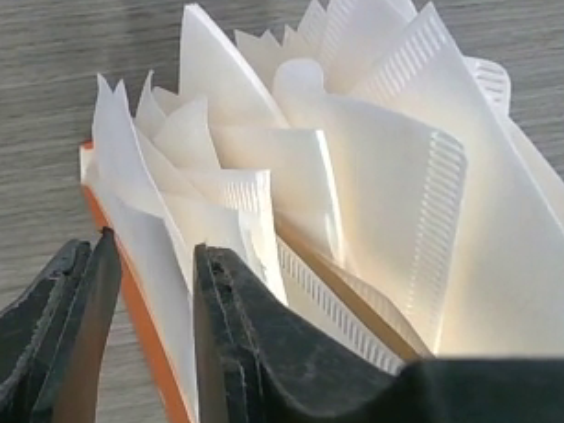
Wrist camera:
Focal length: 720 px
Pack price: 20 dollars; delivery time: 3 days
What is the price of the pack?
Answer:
20 dollars
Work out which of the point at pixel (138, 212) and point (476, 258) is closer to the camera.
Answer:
I'd say point (476, 258).
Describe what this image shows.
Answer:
Dark gripper fingers are in front of a bunch of white paper filters with crimped edges, held in an orange-edged box on a grey wood-grain surface.
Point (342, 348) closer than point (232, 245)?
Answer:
yes
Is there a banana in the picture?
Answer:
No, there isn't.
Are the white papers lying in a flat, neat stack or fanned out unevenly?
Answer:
They are fanned out unevenly, sticking out at different angles.
